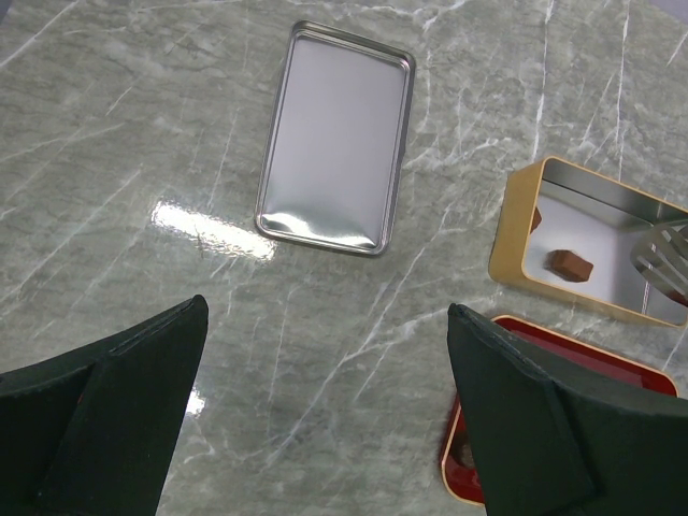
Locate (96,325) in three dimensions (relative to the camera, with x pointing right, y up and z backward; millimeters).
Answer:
(-190, -50, -322)

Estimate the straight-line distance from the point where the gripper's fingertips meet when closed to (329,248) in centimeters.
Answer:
22.2

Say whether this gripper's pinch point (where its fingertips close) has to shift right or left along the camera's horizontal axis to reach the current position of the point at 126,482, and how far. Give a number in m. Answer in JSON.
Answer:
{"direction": "left", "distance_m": 0.044}

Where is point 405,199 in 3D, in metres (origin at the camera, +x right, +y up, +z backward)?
(0.059, 0.057, -0.390)

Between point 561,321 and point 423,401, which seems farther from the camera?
point 561,321

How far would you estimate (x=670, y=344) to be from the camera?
45.2 cm

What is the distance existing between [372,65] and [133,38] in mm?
206

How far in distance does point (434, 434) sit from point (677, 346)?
29.9cm

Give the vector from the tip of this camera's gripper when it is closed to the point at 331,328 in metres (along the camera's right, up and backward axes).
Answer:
(-0.003, -0.041, -0.216)

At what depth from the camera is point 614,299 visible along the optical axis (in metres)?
0.44

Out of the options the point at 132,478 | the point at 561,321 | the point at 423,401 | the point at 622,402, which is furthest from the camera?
the point at 561,321

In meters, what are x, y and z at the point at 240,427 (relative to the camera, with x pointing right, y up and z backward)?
(-0.083, -0.136, -0.342)

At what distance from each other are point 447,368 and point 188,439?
231 mm

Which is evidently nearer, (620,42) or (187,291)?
(187,291)

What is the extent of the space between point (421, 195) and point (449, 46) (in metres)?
0.15

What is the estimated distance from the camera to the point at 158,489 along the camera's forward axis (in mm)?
113

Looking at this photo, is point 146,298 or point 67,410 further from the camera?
point 146,298

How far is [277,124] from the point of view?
36.6 centimetres

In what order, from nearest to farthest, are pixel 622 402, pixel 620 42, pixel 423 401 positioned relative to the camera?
1. pixel 622 402
2. pixel 423 401
3. pixel 620 42

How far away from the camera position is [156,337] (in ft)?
0.36

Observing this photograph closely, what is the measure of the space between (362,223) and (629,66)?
0.36 m

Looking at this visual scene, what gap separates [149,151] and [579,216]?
1.365 ft

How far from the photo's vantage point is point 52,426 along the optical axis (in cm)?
7.2

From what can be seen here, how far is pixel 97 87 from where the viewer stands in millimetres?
334

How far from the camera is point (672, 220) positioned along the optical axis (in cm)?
43.1

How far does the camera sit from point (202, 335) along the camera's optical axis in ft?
0.48

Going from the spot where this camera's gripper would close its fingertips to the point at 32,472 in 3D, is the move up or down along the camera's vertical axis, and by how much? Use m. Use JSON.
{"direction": "down", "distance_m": 0.017}
